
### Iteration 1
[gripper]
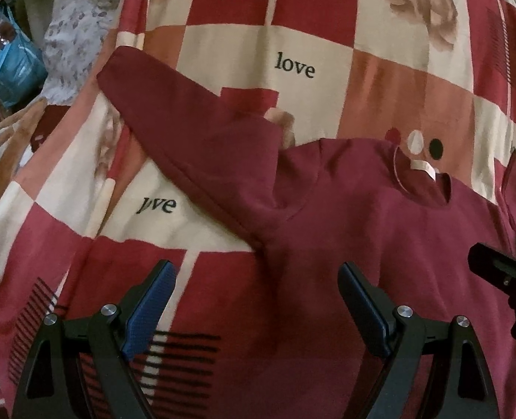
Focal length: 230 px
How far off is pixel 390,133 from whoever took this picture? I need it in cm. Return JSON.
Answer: {"answer_cm": 28.5}
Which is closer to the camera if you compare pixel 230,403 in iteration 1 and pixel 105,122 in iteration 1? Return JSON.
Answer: {"answer": "pixel 230,403 in iteration 1"}

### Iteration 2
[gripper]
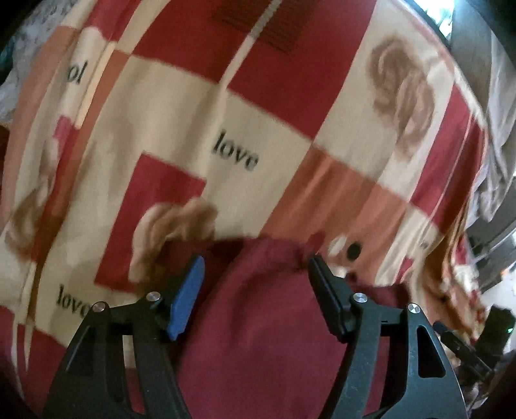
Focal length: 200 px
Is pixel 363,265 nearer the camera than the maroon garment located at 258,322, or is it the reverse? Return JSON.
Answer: {"answer": "maroon garment located at 258,322"}
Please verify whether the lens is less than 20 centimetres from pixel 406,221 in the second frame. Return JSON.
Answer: {"answer": false}

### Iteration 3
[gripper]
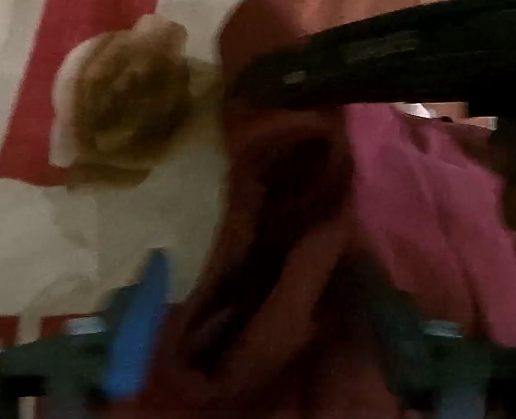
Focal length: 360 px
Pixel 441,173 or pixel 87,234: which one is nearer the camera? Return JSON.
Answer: {"answer": "pixel 87,234"}
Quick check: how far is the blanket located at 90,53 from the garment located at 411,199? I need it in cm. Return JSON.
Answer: {"answer_cm": 23.8}
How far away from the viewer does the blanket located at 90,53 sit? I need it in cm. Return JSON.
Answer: {"answer_cm": 21.2}
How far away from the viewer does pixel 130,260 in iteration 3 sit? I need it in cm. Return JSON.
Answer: {"answer_cm": 17.6}
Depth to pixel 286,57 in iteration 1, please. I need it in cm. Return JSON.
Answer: {"answer_cm": 26.4}
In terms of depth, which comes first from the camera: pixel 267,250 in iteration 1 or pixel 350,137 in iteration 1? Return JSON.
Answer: {"answer": "pixel 267,250 in iteration 1"}
